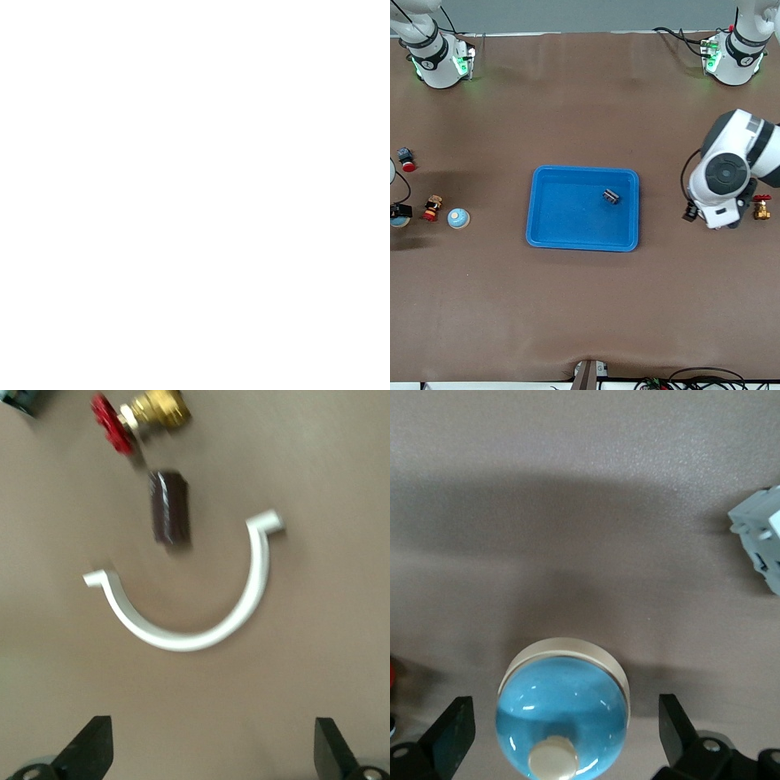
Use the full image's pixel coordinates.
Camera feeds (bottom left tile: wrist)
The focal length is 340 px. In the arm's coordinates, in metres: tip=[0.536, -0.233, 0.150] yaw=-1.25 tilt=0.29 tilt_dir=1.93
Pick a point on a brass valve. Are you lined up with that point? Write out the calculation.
Brass valve: at (148, 411)
Where the gripper would land: (273, 657)
Gap right in the picture ≈ -0.102 m
Gap up in the picture ≈ 0.218 m
Picture right, in the arm's axes = (cos(yaw), sin(yaw)) = (cos(-1.25), sin(-1.25)) = (0.315, -0.949)
Picture up, in the arm's axes = (-sin(yaw), cos(yaw)) = (0.949, 0.315)
Move = gap right × picture right + gap up × picture up = -0.102 × (0.315, -0.949) + 0.218 × (0.949, 0.315) = (0.175, 0.165) m
New position = tip + move = (0.536, -0.233) + (0.175, 0.165) = (0.711, -0.068) m
Distance to move = √(0.175² + 0.165²) = 0.241 m
Lined up (within 0.02 m)? 0.241 ≥ 0.02, so no
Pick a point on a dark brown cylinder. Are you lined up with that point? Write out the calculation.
Dark brown cylinder: at (168, 506)
Where the gripper would land: (273, 657)
Gap right in the picture ≈ -0.086 m
Gap up in the picture ≈ 0.136 m
Picture right, in the arm's axes = (cos(yaw), sin(yaw)) = (cos(-1.25), sin(-1.25)) = (0.315, -0.949)
Picture up, in the arm's axes = (-sin(yaw), cos(yaw)) = (0.949, 0.315)
Move = gap right × picture right + gap up × picture up = -0.086 × (0.315, -0.949) + 0.136 × (0.949, 0.315) = (0.102, 0.124) m
New position = tip + move = (0.536, -0.233) + (0.102, 0.124) = (0.638, -0.109) m
Distance to move = √(0.102² + 0.124²) = 0.161 m
Lined up (within 0.02 m)? 0.161 ≥ 0.02, so no
